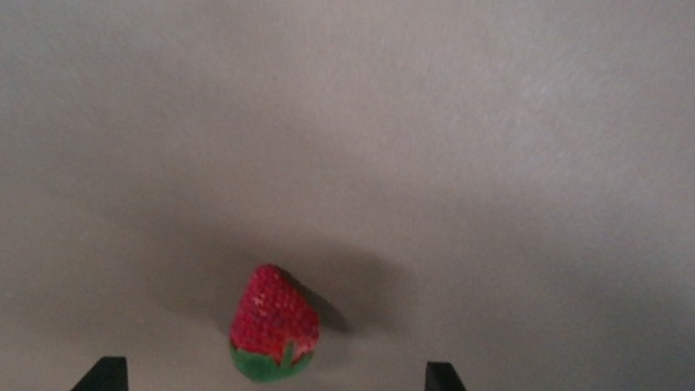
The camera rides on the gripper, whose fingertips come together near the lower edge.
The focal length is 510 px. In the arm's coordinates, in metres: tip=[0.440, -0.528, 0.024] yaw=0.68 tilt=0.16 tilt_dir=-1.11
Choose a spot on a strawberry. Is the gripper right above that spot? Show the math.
Strawberry: at (274, 330)
Where the gripper would land: (278, 380)
Error right in the picture ≈ -0.001 m
Error up in the picture ≈ 0.018 m
Picture right, in the arm's axes = (cos(yaw), sin(yaw)) = (cos(0.68), sin(0.68)) = (0.778, 0.629)
Picture up, in the arm's axes = (-sin(yaw), cos(yaw)) = (-0.629, 0.778)
Move = error right * picture right + error up * picture up = -0.001 * (0.778, 0.629) + 0.018 * (-0.629, 0.778) = (-0.012, 0.013) m
Target = tip + move = (0.440, -0.528) + (-0.012, 0.013) = (0.428, -0.515) m
Length of the move = sqrt((-0.012)^2 + 0.013^2) = 0.018 m
Lined up (within 0.02 m)? 0.018 < 0.02, so yes
